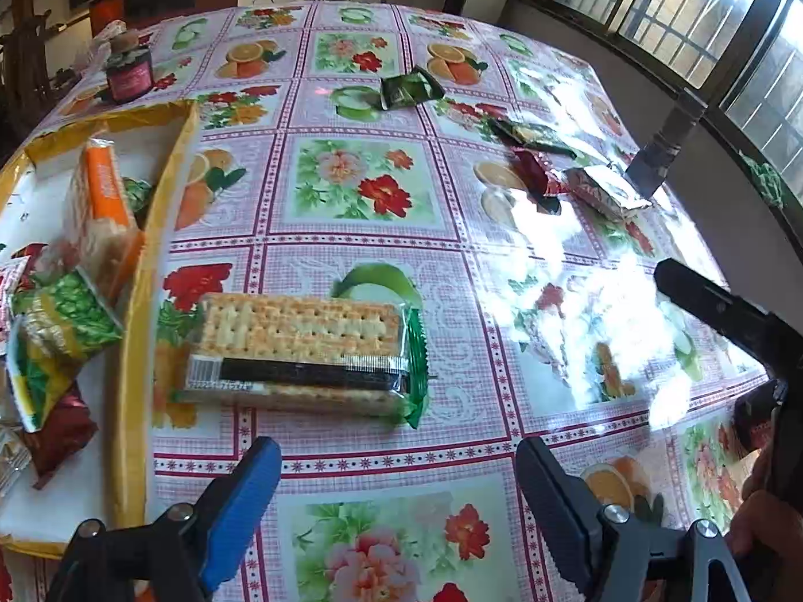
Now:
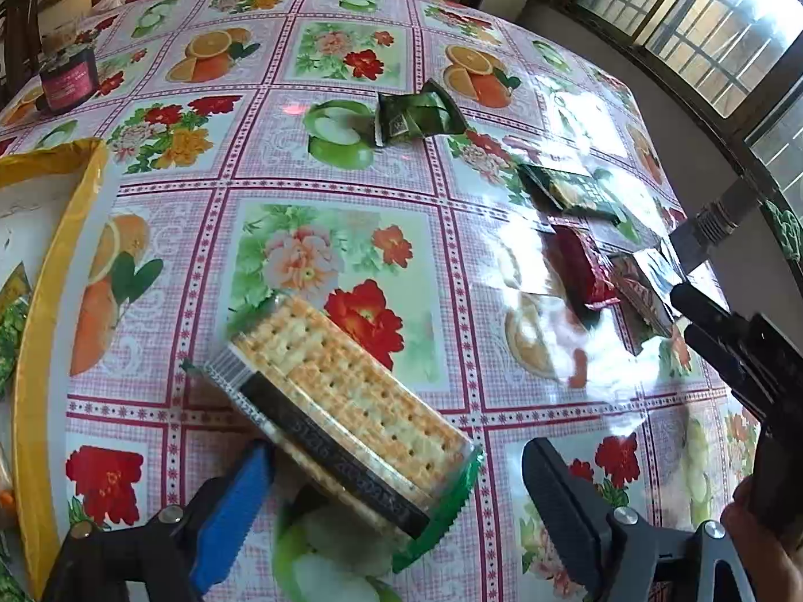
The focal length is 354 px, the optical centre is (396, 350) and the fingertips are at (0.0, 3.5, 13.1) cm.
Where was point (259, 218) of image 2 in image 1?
[310, 146]
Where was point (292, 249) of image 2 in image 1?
[334, 160]
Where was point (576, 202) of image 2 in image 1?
[534, 140]
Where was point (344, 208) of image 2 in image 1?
[366, 141]
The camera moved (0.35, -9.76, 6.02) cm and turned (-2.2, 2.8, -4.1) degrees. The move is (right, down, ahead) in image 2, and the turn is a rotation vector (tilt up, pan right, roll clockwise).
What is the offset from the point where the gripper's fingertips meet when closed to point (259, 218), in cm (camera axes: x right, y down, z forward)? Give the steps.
Same point in image 1: (310, 146)
Lens distortion: too large to triangulate
Depth by eye ≈ 15.2 cm
Right of the camera ≈ -6.6 cm
Down from the camera ≈ -6.3 cm
From the fingertips = (right, down, depth) − fingertips = (-6.6, -6.3, 15.2) − (0.0, 3.5, 13.1) = (-6.6, -9.8, 2.1) cm
Between the fingers? no
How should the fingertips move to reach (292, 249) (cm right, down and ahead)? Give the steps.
Same point in image 1: (334, 160)
Lens distortion: too large to triangulate
Depth by eye ≈ 15.0 cm
Right of the camera ≈ -4.7 cm
Down from the camera ≈ -4.5 cm
From the fingertips = (right, down, depth) − fingertips = (-4.7, -4.5, 15.0) − (0.0, 3.5, 13.1) = (-4.7, -8.0, 1.9) cm
Between the fingers? no
